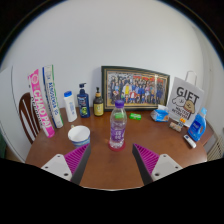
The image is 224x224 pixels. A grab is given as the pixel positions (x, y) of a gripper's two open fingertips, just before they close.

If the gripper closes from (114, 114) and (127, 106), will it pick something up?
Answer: Yes

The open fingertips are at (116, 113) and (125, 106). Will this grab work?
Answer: Yes

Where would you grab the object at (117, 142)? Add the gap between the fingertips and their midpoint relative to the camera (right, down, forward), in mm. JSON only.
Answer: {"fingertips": [[113, 105], [129, 111]], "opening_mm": 72, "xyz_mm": [32, -12, 322]}

